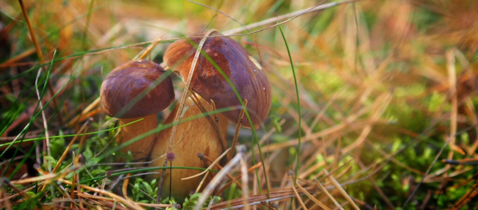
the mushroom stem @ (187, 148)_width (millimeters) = 28
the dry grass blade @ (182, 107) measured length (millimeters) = 73
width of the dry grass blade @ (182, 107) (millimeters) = 2
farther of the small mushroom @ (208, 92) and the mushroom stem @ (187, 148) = mushroom stem
